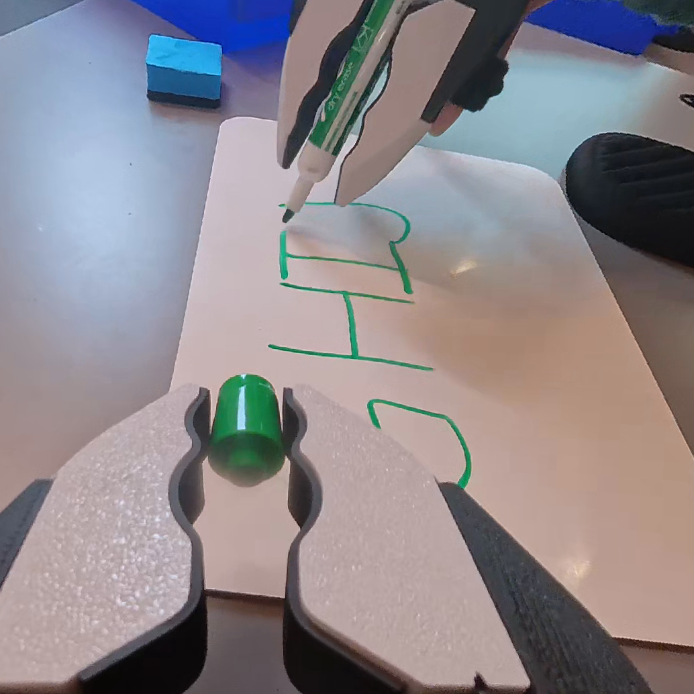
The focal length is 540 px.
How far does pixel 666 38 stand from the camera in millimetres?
734

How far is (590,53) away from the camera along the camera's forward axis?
2.127ft

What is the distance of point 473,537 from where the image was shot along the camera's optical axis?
0.281ft

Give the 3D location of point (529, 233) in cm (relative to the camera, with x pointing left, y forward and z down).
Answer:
(-10.4, 36.9, -6.2)

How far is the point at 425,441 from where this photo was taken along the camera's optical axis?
23.0 centimetres

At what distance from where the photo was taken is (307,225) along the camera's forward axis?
12.37 inches

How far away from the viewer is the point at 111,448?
0.309 ft

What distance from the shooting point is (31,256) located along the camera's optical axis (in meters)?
0.242

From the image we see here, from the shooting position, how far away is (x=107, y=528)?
76mm

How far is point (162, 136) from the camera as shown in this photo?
343 millimetres
